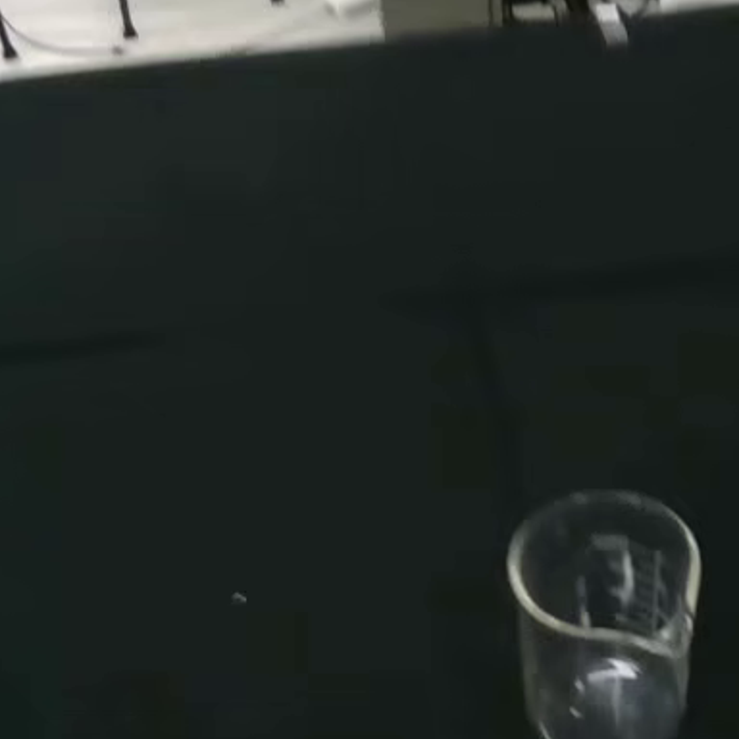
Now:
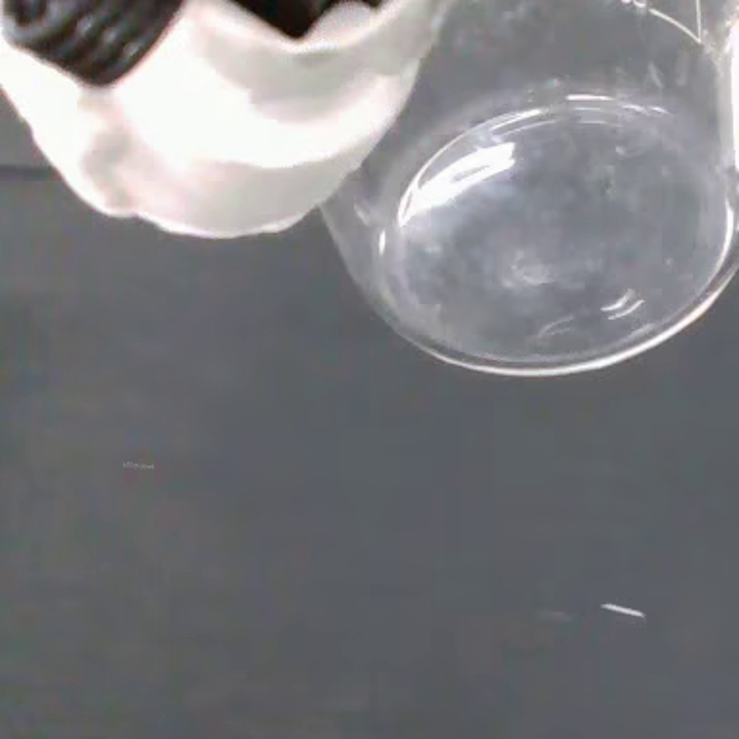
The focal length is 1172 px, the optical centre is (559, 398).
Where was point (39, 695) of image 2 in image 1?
out of view
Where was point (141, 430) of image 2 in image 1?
out of view
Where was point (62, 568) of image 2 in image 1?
out of view
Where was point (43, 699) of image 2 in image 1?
out of view
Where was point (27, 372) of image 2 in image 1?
out of view
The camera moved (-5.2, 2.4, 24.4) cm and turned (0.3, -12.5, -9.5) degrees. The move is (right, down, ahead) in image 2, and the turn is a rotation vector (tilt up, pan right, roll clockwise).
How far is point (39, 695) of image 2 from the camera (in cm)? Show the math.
Same point in image 1: out of view, so can't triangulate
Depth by eye ~ 29.4 cm
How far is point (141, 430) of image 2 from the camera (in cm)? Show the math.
Same point in image 1: out of view, so can't triangulate
Depth by eye ~ 36.1 cm
